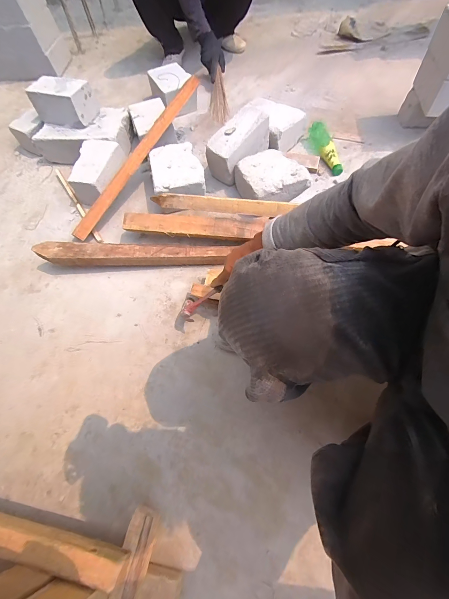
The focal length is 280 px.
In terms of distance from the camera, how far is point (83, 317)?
2.462ft

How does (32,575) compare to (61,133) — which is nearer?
(32,575)

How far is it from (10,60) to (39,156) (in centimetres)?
65.1

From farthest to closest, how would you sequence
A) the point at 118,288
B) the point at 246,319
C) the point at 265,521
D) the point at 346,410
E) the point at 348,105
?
1. the point at 348,105
2. the point at 118,288
3. the point at 346,410
4. the point at 265,521
5. the point at 246,319

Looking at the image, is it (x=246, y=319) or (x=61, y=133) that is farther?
(x=61, y=133)

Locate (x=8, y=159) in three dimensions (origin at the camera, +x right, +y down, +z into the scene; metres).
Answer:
(-0.907, -0.588, 1.171)

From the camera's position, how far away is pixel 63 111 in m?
0.98

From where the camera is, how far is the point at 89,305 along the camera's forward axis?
2.519 ft

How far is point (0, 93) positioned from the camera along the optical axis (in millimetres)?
1380

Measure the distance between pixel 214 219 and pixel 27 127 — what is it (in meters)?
0.89

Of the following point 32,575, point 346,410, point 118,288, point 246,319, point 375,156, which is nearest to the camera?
point 246,319

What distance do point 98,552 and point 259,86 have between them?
161.1cm

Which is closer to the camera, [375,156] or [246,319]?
[246,319]

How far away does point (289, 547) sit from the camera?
501 millimetres

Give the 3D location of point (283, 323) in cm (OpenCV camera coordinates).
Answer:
(4.8, 1.9, 22.6)

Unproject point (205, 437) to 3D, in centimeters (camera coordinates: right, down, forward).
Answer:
(-4.0, 29.3, 59.3)

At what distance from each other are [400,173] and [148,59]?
169.2 cm

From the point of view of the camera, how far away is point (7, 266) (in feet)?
2.83

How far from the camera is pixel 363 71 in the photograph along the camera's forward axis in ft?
4.17

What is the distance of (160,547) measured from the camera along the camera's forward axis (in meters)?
0.49

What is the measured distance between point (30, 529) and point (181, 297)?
20.28 inches

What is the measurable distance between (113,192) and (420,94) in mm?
1048

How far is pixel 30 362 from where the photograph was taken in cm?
69.9
